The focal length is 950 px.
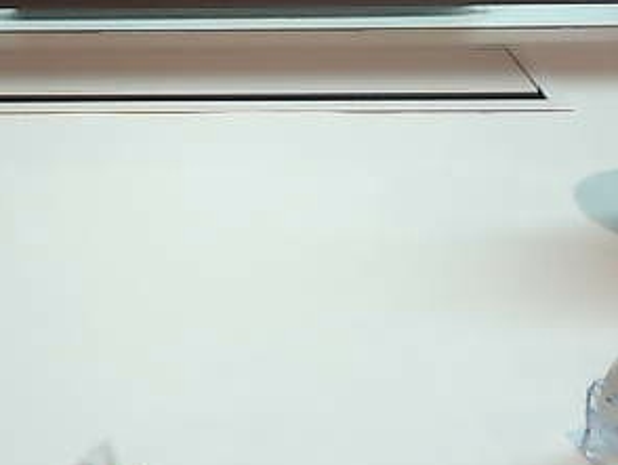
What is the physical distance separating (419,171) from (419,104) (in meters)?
0.094

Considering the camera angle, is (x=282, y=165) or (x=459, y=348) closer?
(x=459, y=348)

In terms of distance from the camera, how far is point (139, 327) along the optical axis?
0.400 metres

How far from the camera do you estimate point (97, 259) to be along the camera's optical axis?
441mm

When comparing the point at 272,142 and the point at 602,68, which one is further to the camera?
the point at 602,68

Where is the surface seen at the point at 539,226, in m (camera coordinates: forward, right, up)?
(0.484, 0.111, 0.004)

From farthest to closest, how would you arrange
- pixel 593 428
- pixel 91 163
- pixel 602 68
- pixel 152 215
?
pixel 602 68
pixel 91 163
pixel 152 215
pixel 593 428

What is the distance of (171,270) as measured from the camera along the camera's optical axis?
437mm

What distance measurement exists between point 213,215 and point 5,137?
156mm

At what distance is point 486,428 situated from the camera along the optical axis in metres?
0.360

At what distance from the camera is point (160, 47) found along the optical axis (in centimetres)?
68.5

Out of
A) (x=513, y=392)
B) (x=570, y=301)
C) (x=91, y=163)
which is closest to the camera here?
(x=513, y=392)

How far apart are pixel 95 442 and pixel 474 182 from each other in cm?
26.3

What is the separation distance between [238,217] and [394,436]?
0.531 feet

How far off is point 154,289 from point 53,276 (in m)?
0.048

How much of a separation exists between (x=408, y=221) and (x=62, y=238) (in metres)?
0.171

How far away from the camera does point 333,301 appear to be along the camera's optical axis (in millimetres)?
421

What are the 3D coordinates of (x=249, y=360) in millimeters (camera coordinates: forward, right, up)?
(385, -24, -50)

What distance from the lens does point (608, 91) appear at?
0.636 meters

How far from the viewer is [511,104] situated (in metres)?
0.614

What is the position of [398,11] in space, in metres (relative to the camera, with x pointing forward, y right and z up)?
(0.751, 0.071, 0.174)

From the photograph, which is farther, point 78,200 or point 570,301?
point 78,200

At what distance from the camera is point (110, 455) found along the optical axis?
1.106 ft
